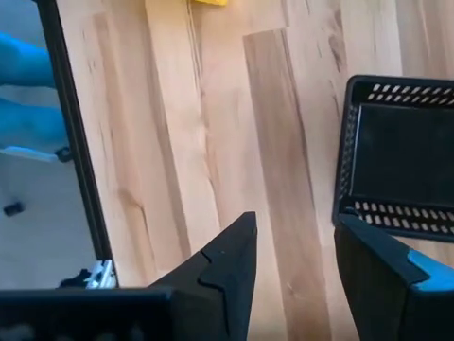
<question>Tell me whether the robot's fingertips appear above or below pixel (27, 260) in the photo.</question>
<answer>Above</answer>
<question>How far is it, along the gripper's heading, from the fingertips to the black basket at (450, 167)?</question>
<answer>About 0.149 m</answer>
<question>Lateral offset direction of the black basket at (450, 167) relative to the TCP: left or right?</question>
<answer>Right</answer>
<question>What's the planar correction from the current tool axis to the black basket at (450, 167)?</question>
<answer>Right 0.145 m, down 0.032 m</answer>
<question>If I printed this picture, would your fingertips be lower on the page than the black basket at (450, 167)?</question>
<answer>Yes</answer>
